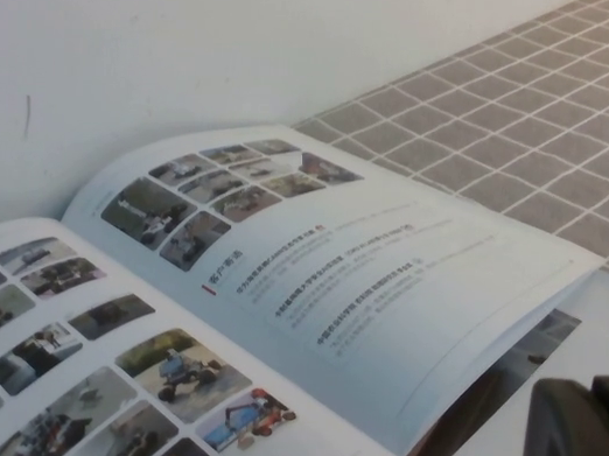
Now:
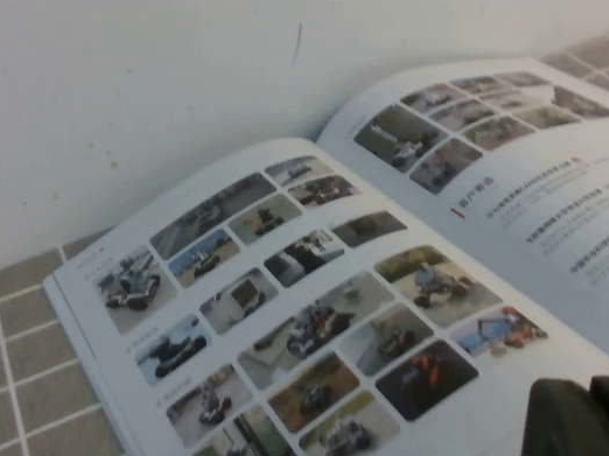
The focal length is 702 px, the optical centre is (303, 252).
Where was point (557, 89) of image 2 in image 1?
[305, 155]
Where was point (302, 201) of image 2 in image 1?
[37, 290]
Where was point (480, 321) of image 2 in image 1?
[227, 410]
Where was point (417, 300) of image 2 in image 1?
[161, 394]
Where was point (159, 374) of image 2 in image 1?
out of view
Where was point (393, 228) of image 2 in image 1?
[139, 312]
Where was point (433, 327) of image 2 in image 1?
[178, 423]
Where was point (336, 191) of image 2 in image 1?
[77, 276]
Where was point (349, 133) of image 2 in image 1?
[96, 210]
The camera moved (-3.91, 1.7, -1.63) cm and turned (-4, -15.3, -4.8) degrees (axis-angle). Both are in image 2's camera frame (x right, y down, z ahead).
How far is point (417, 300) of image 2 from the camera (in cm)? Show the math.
In image 1: (161, 394)
Lens distortion: small
Corrected for the turn = (161, 394) rotated by (4, 15.3, 4.8) degrees = (342, 337)
Disparity in x = 342 − 417 = -75 px
Pixels from centre = 342 − 303 = 39 px
Depth = (focal length × move right − pixels from centre × move ahead) ÷ disparity = (702 × (-3.91) − 39 × (-1.63)) ÷ (-75) = (-2744.82 − (-63.57)) ÷ (-75) = -2681.25 ÷ (-75) = 35.8 cm
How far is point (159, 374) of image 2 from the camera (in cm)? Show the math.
In image 1: out of view, so can't triangulate
Estimated depth ≈ 37.7 cm
